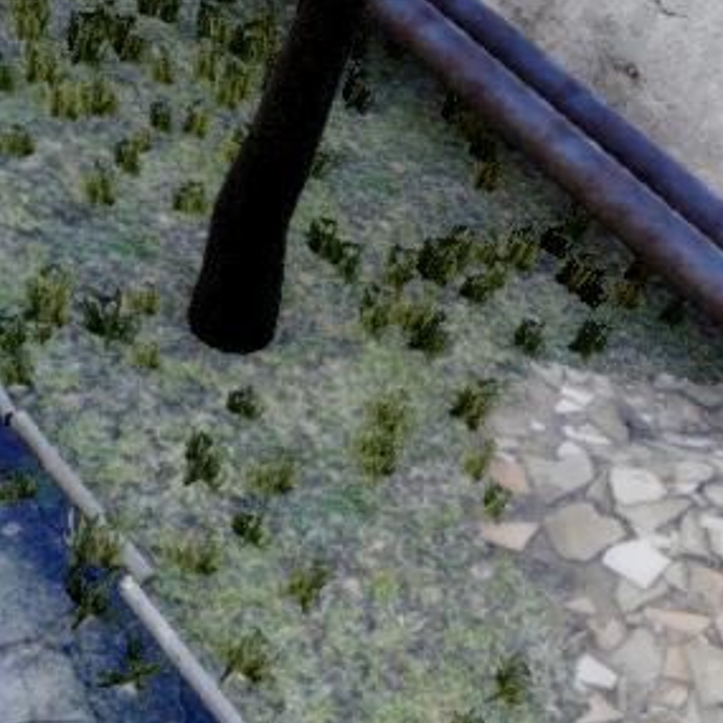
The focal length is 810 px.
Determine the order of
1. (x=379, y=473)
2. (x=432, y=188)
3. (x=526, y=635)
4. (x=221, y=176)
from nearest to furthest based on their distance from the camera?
(x=526, y=635)
(x=379, y=473)
(x=221, y=176)
(x=432, y=188)

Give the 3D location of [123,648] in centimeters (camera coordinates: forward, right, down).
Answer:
(493, -139, 173)

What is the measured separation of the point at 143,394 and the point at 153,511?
102 cm

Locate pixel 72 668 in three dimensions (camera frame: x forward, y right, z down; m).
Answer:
(4.78, -1.64, 1.78)

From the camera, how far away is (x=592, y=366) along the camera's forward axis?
8.05m

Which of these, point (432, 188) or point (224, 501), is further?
point (432, 188)

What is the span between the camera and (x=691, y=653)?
5.44m

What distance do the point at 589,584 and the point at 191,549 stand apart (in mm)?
2994

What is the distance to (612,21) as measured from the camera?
32.3 feet

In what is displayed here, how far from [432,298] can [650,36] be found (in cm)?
448

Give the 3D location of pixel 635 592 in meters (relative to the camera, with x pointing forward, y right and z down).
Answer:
(5.84, 2.08, 1.75)

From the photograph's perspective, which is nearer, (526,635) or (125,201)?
(526,635)

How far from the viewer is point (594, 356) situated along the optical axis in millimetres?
8170

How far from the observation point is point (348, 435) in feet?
21.5

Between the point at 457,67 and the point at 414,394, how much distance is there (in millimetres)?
4124

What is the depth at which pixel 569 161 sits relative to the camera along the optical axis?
8.41 metres

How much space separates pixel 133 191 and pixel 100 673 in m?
4.53

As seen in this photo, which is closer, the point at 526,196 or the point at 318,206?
the point at 318,206

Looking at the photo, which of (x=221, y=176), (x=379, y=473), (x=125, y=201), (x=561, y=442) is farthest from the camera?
(x=221, y=176)

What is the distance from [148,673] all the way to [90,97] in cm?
571

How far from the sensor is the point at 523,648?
5641 mm

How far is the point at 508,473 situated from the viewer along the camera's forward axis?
6.72 meters

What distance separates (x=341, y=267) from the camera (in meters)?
7.69
